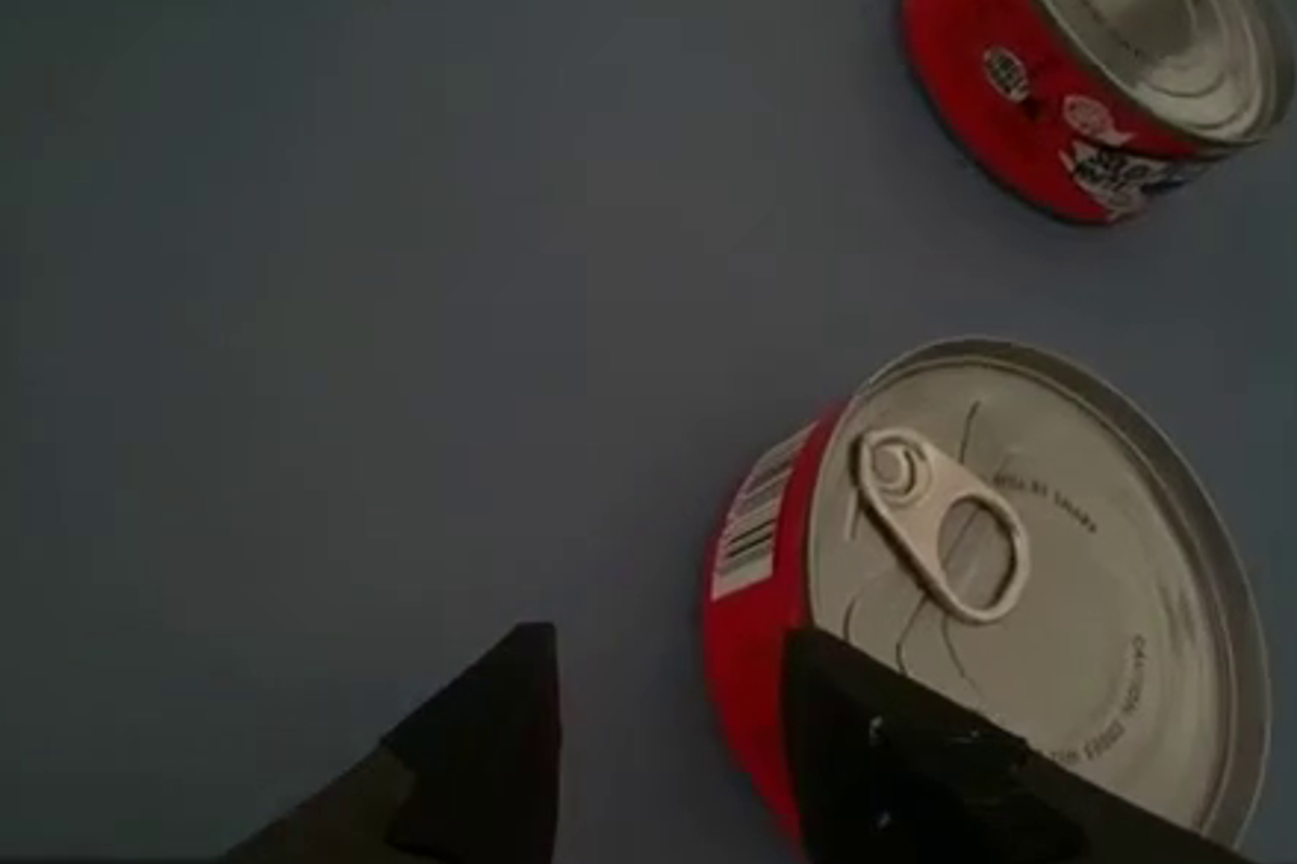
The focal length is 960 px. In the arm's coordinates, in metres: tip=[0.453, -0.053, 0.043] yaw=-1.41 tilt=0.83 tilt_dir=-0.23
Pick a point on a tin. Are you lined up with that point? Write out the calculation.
Tin: pixel (977, 526)
Where the gripper would land if lowered vertically: (575, 728)
Gap right in the image: about 0.051 m
Gap up in the image: about 0.026 m
Image right, in the arm's axes = (cos(yaw), sin(yaw)) = (cos(-1.41), sin(-1.41)) = (0.160, -0.987)
Image up, in the arm's axes = (-sin(yaw), cos(yaw)) = (0.987, 0.160)
Move = gap right * image right + gap up * image up = 0.051 * (0.160, -0.987) + 0.026 * (0.987, 0.160) = (0.034, -0.046) m
Target = tip + move = (0.453, -0.053) + (0.034, -0.046) = (0.487, -0.099) m
Distance to move = sqrt(0.034^2 + (-0.046)^2) = 0.057 m
Lined up (within 0.02 m)? 0.057 >= 0.02, so no
